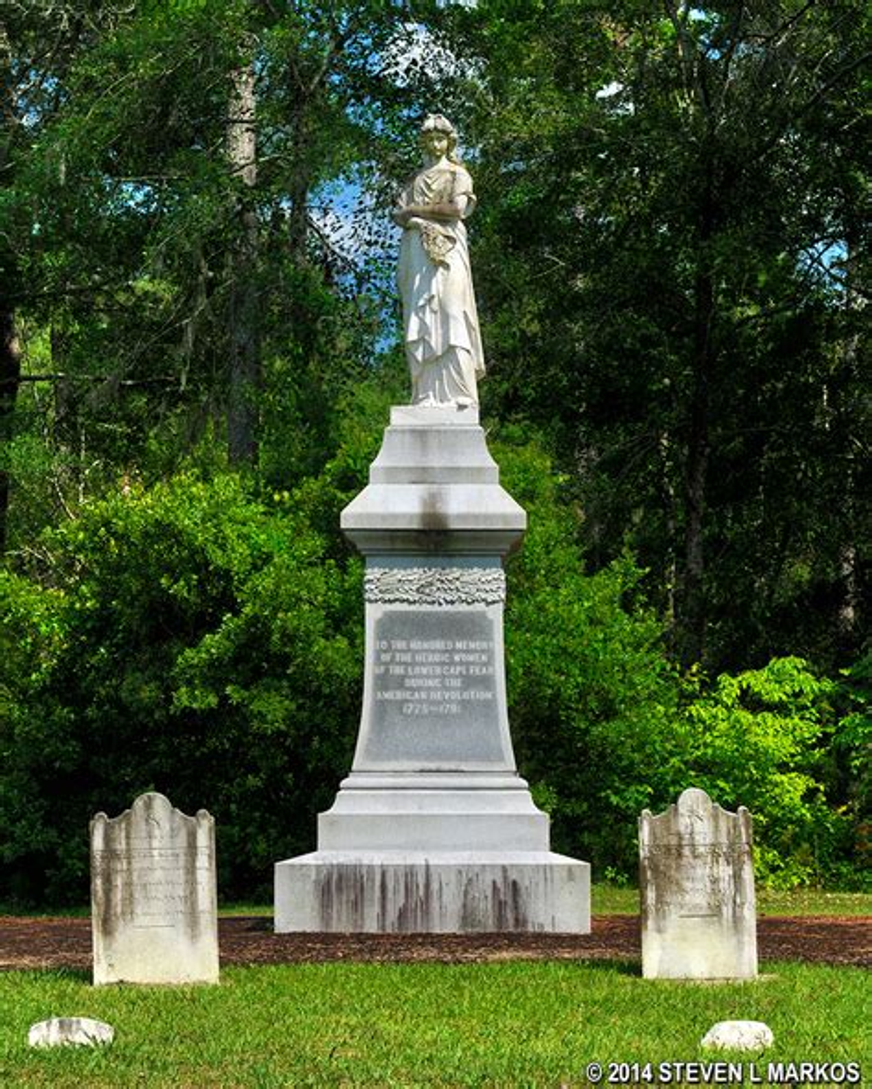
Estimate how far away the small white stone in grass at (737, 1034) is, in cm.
939.1
